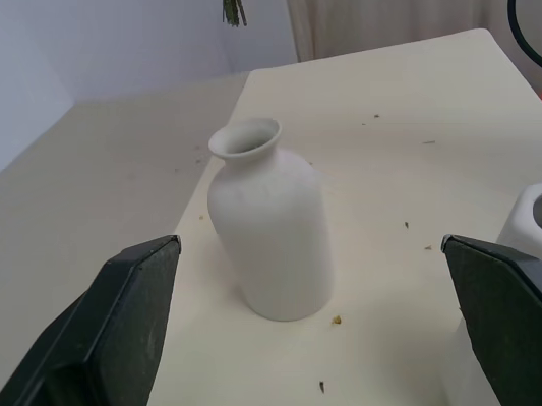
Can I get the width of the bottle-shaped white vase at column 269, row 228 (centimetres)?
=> 7.3 cm
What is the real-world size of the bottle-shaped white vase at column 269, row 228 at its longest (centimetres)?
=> 15.0 cm
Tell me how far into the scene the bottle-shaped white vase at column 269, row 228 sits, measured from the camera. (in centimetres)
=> 24.7 cm
